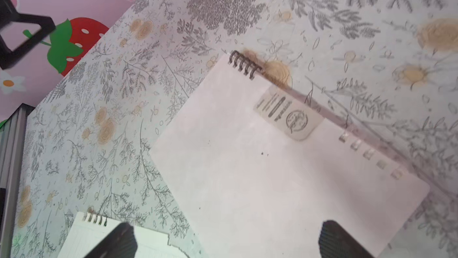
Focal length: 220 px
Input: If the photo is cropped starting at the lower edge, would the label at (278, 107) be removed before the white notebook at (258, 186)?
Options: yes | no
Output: no
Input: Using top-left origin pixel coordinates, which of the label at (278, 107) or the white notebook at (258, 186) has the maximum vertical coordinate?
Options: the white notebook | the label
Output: the white notebook
